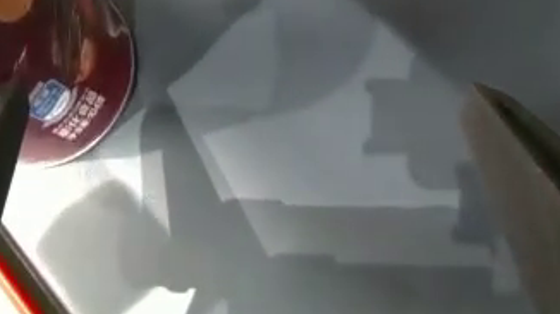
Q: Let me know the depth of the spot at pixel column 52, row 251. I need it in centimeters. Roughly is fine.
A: 20
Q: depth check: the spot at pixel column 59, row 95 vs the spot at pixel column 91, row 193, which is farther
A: spot at pixel column 91, row 193
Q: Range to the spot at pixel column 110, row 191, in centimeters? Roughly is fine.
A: 20
